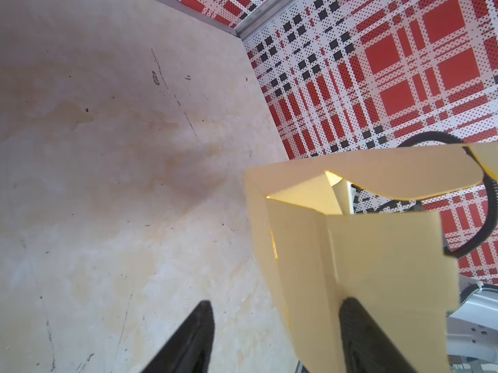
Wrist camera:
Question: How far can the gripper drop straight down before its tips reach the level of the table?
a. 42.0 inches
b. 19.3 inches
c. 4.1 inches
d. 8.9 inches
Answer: d

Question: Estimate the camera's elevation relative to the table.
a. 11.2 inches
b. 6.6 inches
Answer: a

